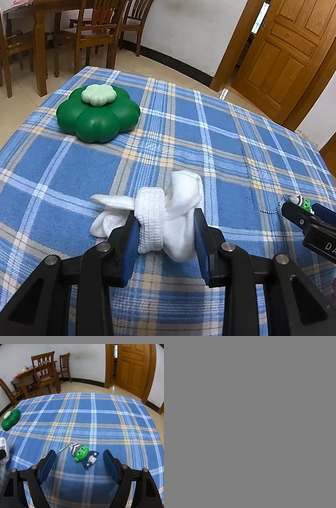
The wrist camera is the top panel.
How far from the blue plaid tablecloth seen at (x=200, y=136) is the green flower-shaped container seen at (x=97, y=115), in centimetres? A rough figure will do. About 13 centimetres
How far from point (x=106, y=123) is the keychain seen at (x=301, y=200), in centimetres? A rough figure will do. About 24 centimetres
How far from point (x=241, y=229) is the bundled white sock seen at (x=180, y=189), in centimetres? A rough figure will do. About 9 centimetres
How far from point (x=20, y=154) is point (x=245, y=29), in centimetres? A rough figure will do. About 185 centimetres
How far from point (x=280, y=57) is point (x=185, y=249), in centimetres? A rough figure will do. About 208 centimetres
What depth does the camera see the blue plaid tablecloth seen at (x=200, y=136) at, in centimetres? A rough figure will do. About 23 centimetres
